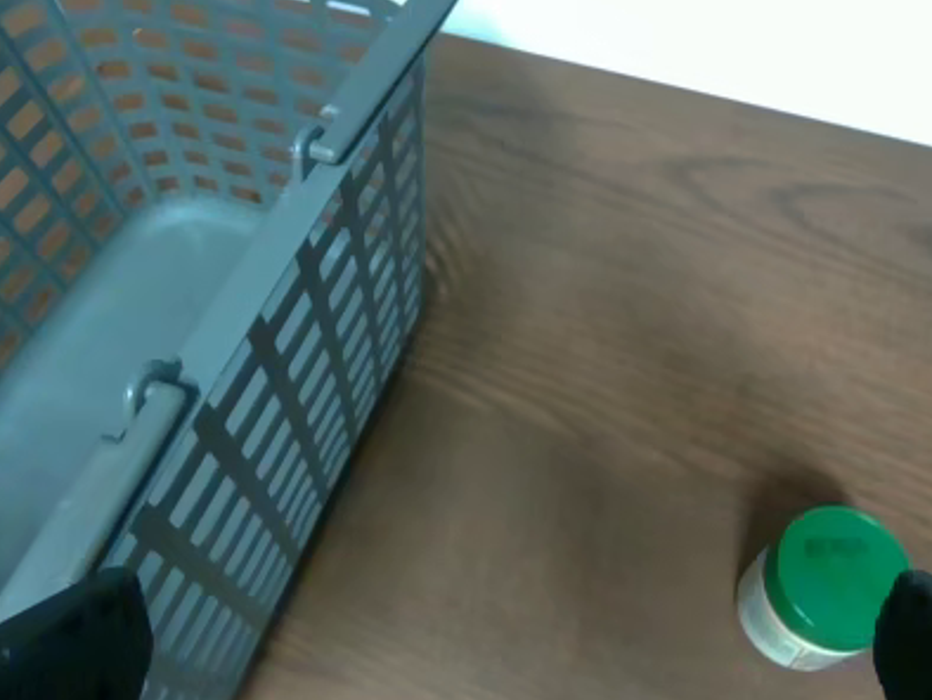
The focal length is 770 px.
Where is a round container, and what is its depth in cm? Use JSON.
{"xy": [819, 578], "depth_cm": 37.0}
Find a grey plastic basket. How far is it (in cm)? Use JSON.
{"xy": [83, 105], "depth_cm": 47.1}
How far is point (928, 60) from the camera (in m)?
0.578
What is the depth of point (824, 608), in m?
0.362
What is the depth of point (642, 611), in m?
0.443
